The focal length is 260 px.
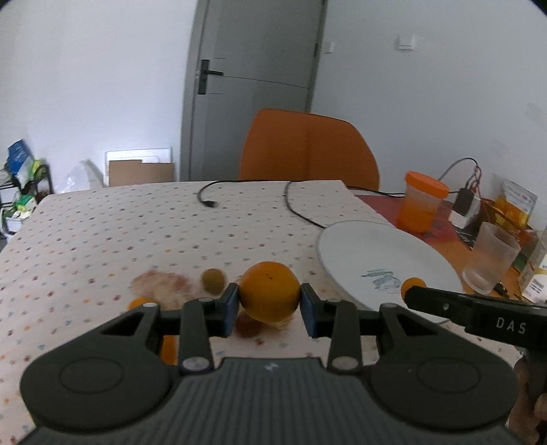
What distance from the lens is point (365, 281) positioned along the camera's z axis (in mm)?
299

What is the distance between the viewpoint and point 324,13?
1.296 metres

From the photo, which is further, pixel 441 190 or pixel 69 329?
pixel 441 190

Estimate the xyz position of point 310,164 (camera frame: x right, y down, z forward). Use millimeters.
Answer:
(125, -205, 794)

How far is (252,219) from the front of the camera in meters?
0.403

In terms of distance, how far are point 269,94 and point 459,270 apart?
157.3 centimetres

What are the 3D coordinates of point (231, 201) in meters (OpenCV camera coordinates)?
(-0.071, -0.050, 0.449)

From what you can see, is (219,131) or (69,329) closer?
(69,329)

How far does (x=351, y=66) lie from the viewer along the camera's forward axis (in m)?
1.205

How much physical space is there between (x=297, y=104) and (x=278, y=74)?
0.261 metres

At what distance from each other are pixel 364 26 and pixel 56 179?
2188mm

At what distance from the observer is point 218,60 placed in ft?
4.319

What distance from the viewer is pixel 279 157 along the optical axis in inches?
28.26

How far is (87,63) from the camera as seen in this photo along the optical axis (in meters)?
1.011

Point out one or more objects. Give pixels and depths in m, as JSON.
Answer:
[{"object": "orange", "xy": [268, 291], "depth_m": 0.133}, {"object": "desk", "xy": [103, 233], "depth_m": 0.310}]

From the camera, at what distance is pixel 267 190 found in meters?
0.517

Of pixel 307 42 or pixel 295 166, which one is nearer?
pixel 295 166

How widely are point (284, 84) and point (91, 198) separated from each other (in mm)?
1533
